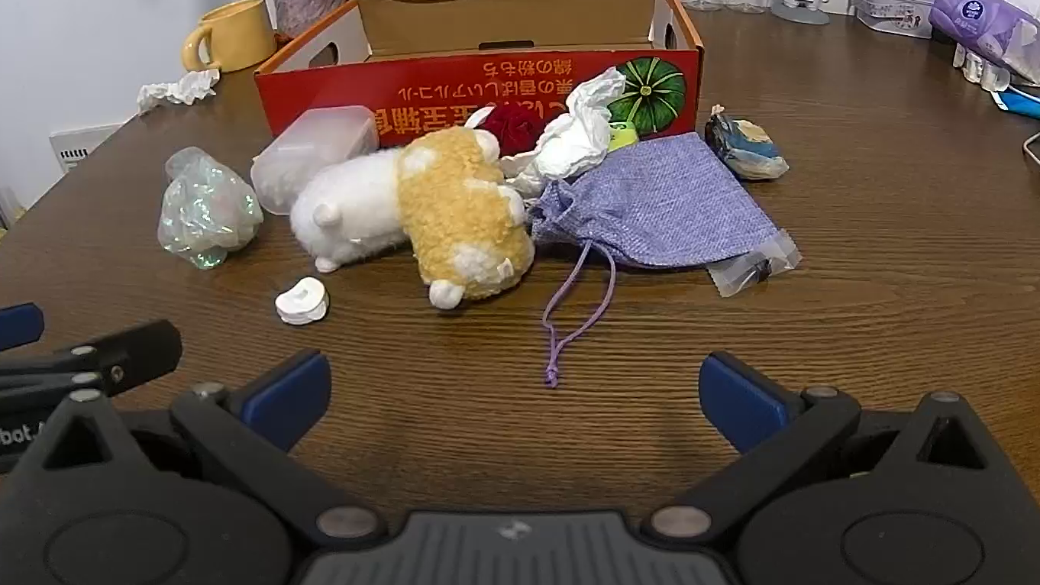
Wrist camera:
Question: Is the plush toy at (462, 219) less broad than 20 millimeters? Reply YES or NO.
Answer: NO

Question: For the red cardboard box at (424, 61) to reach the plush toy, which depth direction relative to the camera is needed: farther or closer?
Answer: closer

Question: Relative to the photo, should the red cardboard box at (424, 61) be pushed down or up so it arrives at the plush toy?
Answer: down

